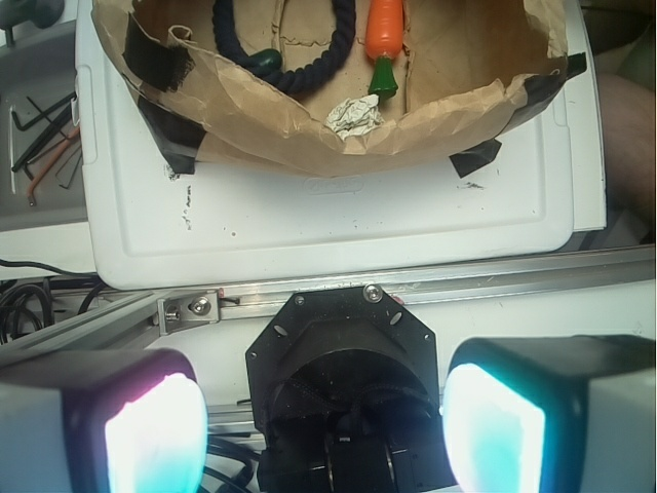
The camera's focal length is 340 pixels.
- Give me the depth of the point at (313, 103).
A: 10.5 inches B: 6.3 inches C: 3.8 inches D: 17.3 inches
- A
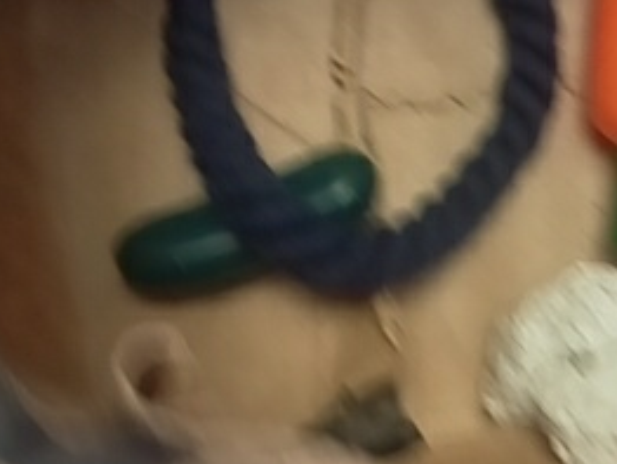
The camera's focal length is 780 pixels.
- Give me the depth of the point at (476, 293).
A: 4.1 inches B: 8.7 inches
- B
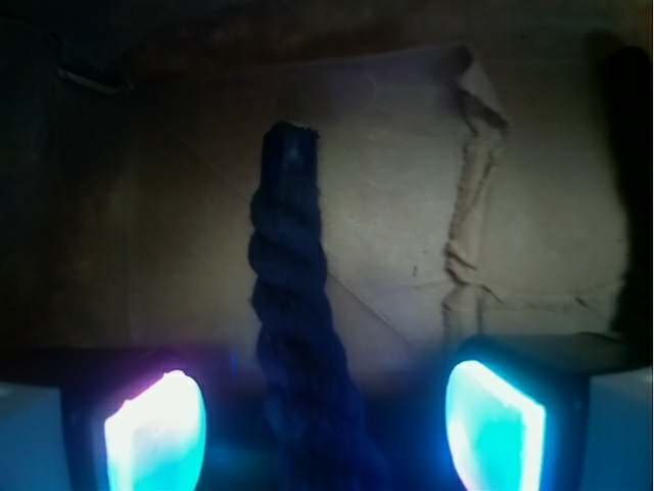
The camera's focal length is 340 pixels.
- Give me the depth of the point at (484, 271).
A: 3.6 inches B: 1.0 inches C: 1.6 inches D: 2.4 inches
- A
